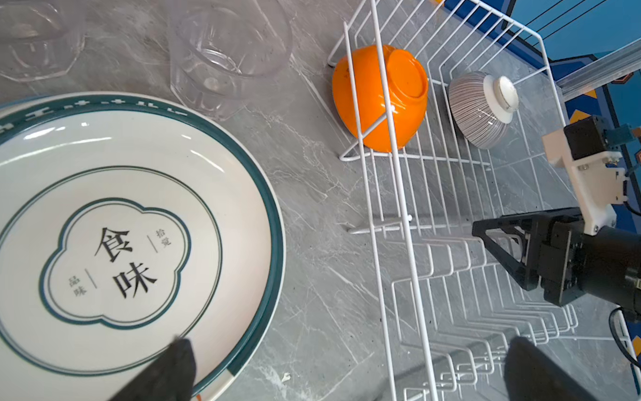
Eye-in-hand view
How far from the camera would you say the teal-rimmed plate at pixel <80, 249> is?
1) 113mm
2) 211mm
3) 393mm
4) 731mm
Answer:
2
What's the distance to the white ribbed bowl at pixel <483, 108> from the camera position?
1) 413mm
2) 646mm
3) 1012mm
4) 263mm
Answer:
1
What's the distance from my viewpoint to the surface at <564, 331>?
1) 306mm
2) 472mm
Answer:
2
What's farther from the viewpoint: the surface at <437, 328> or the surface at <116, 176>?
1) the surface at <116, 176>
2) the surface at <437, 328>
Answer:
2
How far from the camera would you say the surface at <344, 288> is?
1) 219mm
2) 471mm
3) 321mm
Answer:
3
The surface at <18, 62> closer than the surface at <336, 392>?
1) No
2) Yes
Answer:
2
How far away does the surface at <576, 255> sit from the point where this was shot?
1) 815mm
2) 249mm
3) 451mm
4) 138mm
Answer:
2
